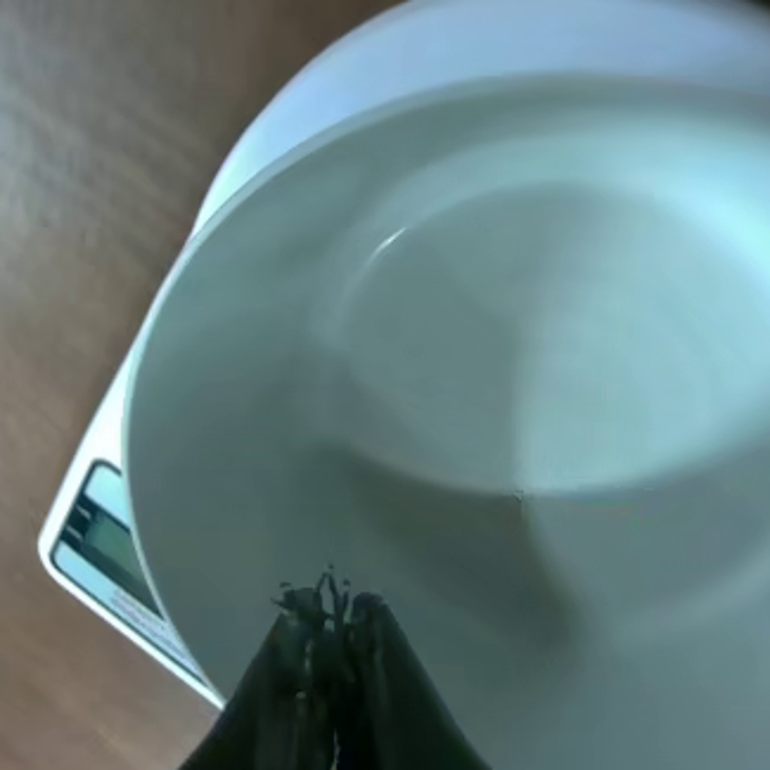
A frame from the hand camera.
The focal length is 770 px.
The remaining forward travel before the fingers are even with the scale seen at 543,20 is 5.9 cm.
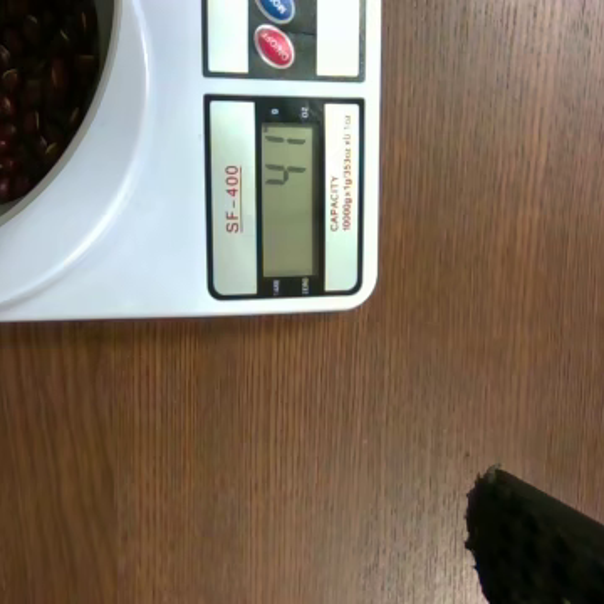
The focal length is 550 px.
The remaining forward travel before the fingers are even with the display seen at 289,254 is 10.9 cm.
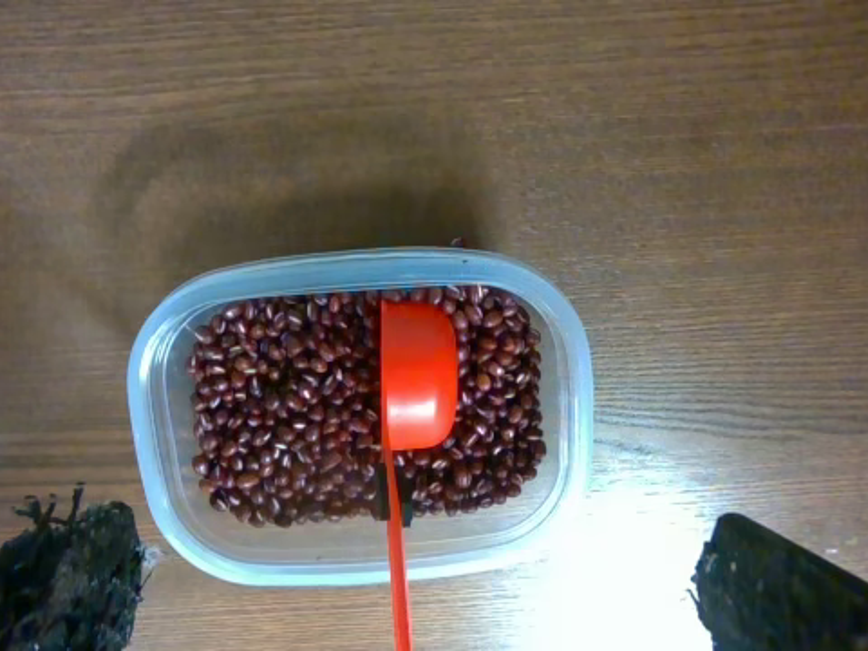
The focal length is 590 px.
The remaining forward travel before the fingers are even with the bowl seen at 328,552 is 9.8 cm.
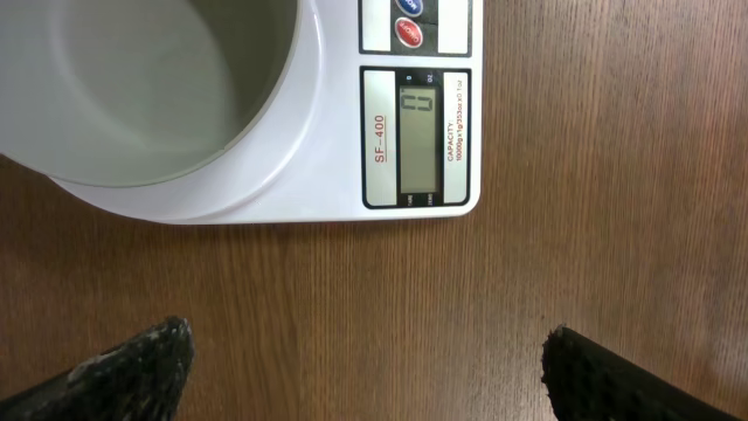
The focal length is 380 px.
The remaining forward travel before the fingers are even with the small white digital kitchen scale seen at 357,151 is 10.8 cm.
